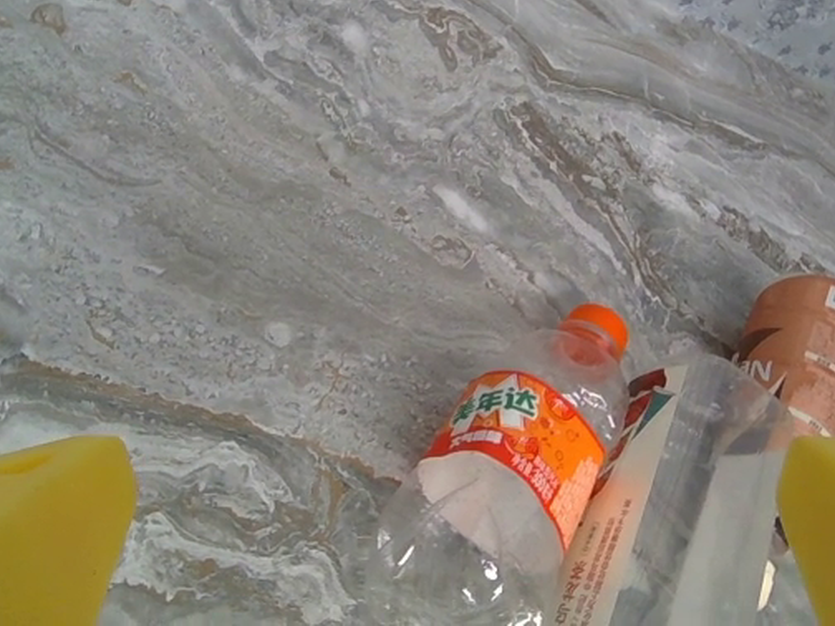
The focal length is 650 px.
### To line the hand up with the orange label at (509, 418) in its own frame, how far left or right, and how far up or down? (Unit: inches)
right by 0.8 inches; down by 3.4 inches

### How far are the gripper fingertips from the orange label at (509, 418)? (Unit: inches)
5.5 inches

